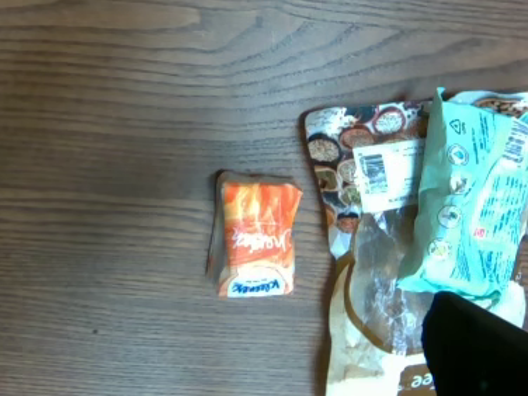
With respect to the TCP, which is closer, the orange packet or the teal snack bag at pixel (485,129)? The orange packet.
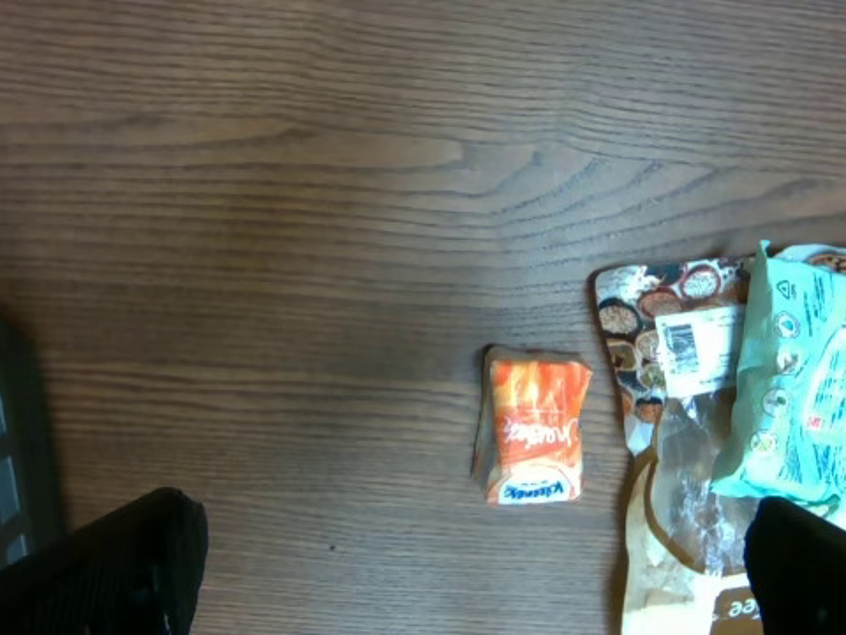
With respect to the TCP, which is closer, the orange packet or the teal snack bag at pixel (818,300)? The orange packet.
